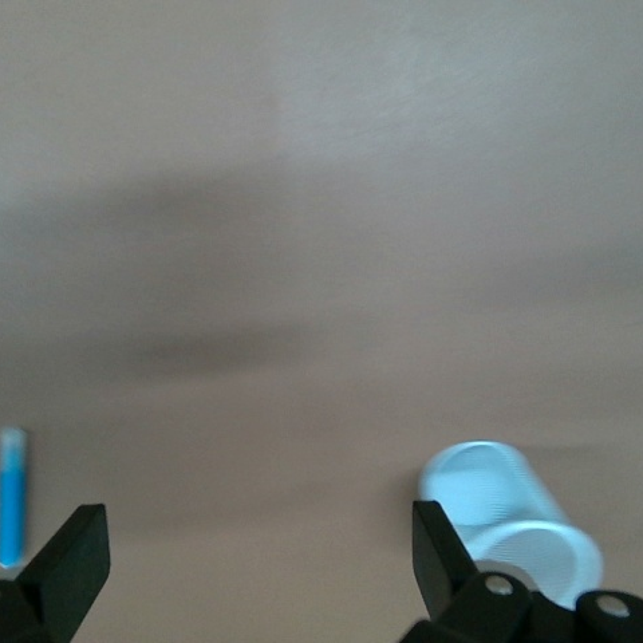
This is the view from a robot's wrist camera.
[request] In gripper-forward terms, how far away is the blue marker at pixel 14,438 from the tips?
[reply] Approx. 9.5 inches.
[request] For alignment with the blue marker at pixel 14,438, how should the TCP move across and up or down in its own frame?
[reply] The gripper should go 8.3 inches left and 2.4 inches down.
